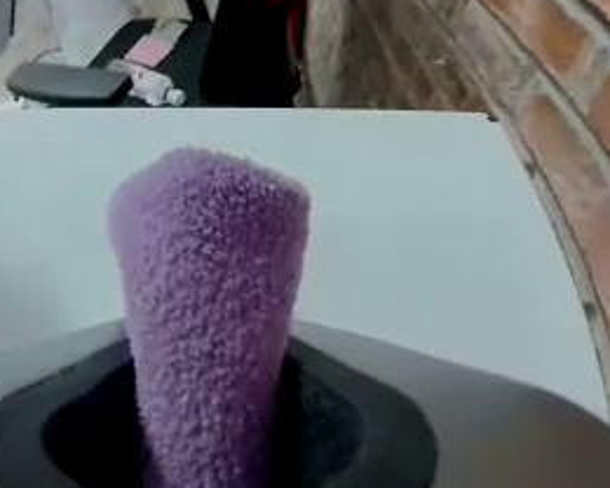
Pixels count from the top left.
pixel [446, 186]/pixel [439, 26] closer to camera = Pixel [446, 186]
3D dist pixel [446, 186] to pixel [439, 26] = 24 cm
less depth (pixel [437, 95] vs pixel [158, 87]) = Pixel [437, 95]
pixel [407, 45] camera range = 47 cm
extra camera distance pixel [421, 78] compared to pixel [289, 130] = 17 cm
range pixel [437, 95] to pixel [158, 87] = 57 cm
